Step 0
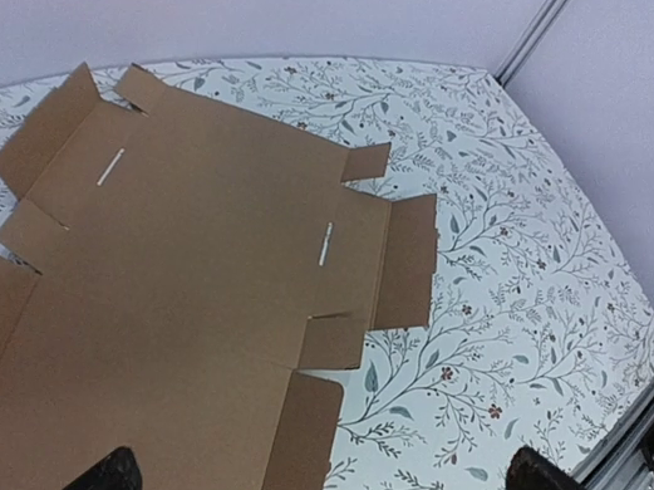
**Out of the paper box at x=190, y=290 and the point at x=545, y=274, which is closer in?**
the paper box at x=190, y=290

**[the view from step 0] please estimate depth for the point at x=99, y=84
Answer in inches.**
19.1 in

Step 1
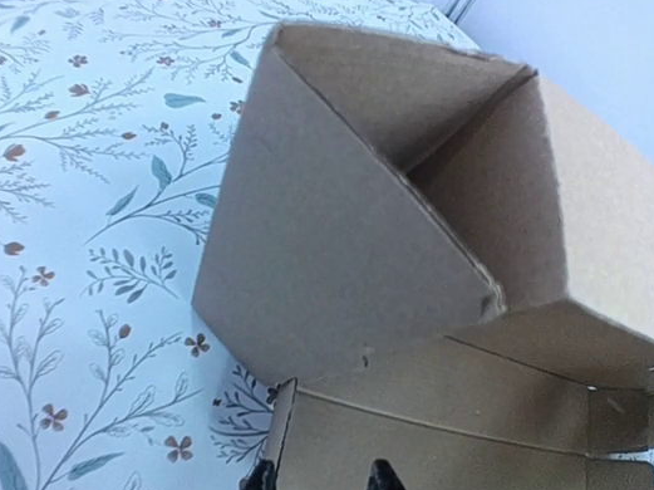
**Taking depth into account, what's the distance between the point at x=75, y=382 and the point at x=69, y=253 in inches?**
2.9 in

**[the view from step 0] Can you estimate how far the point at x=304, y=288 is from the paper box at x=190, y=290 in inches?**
4.5 in

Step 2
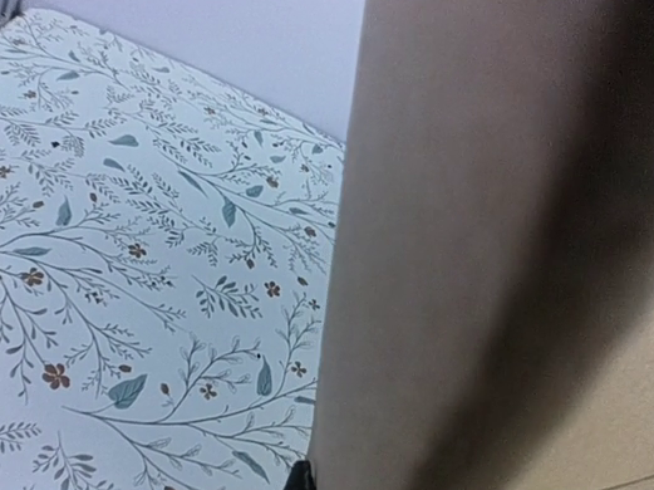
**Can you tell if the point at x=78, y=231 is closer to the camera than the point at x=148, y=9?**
yes

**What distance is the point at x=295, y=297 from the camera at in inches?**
15.8 in

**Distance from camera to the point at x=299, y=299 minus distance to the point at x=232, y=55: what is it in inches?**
-5.5 in

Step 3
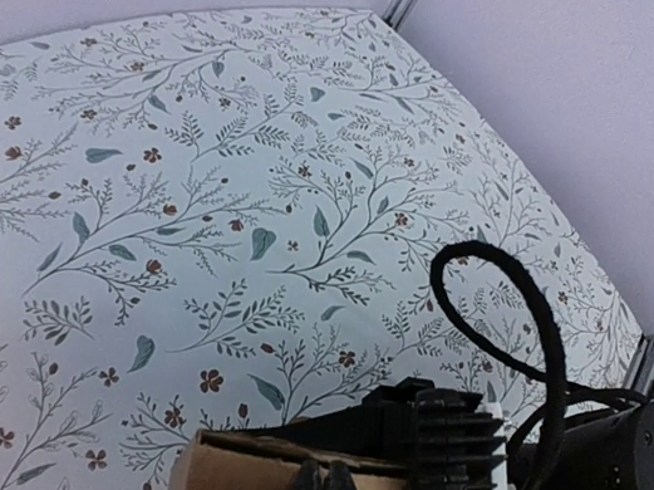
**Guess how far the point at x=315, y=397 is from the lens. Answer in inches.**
11.5 in

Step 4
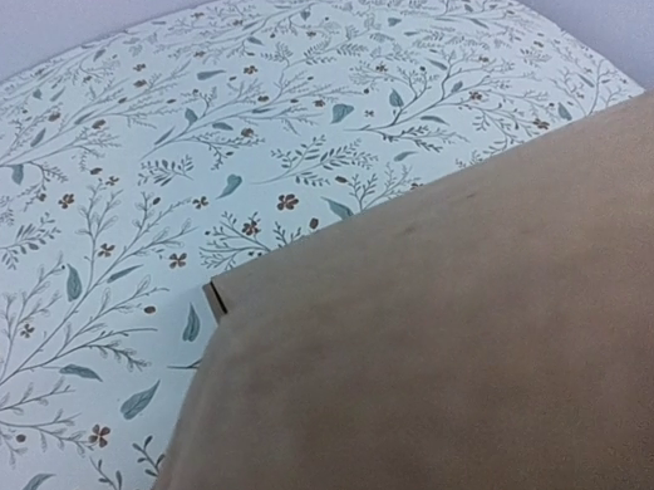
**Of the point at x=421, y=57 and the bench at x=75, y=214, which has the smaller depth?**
the bench at x=75, y=214

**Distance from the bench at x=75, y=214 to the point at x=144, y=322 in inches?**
5.2 in

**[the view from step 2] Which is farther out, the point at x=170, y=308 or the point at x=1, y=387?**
the point at x=170, y=308

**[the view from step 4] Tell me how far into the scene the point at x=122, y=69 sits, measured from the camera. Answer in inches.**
17.7 in

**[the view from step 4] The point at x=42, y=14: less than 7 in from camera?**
no

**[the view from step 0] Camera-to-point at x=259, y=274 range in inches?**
16.5 in

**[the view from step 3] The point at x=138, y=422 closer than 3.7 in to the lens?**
no

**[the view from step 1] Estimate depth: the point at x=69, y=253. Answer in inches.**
8.1 in

